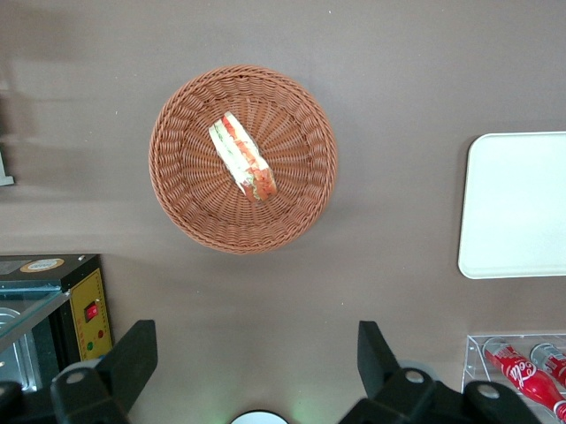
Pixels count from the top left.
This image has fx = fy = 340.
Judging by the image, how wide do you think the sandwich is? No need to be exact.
5 cm
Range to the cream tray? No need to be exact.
62 cm
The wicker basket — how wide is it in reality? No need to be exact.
29 cm
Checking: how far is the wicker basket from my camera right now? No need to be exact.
56 cm
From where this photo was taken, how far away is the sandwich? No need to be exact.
49 cm
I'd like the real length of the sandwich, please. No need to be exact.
15 cm
